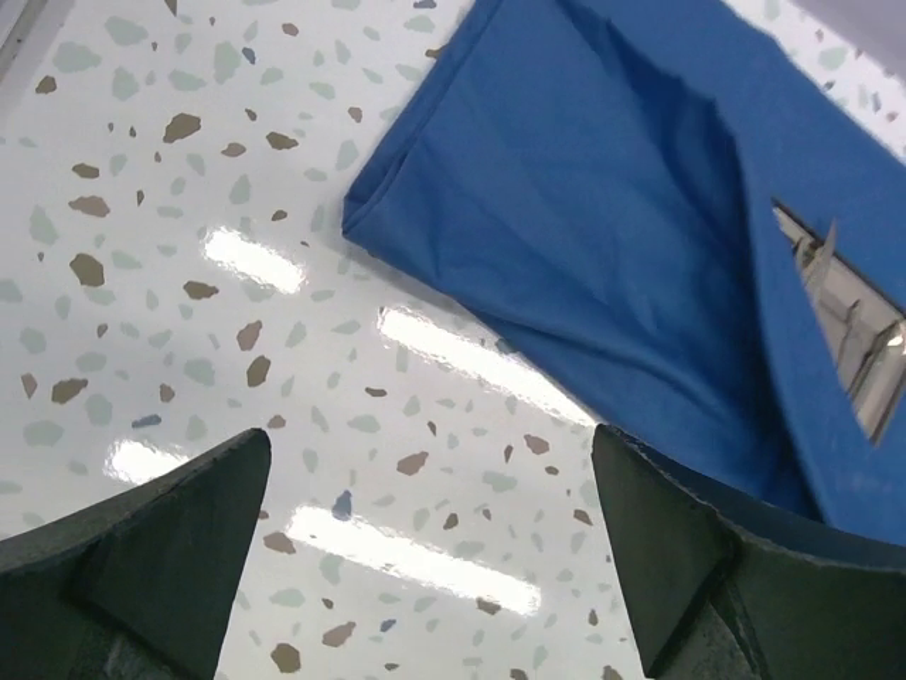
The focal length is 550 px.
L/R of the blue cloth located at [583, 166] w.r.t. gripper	right
